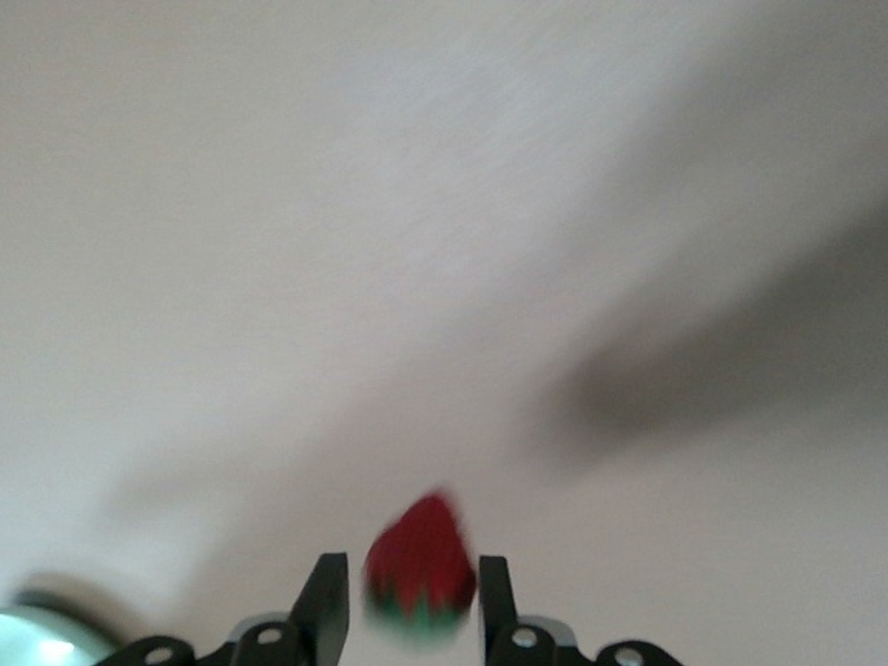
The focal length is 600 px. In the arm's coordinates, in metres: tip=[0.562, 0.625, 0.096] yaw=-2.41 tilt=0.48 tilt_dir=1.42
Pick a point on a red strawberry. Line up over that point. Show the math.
Red strawberry: at (417, 561)
Where the gripper would land: (513, 427)
Error right in the image ≈ 0.004 m
Error up in the image ≈ 0.017 m (as if seen from straight overhead; perspective puts the point's pixel below the landing spot)
Image right, in the arm's axes = (cos(yaw), sin(yaw)) = (cos(-2.41), sin(-2.41)) = (-0.744, -0.668)
Image up, in the arm's axes = (-sin(yaw), cos(yaw)) = (0.668, -0.744)
Move = error right × image right + error up × image up = 0.004 × (-0.744, -0.668) + 0.017 × (0.668, -0.744) = (0.008, -0.015) m
New position = tip + move = (0.562, 0.625) + (0.008, -0.015) = (0.570, 0.610) m
Length of the move = √(0.008² + (-0.015)²) = 0.017 m
Lined up to begin with (within 0.02 m)? 0.017 < 0.02, so yes
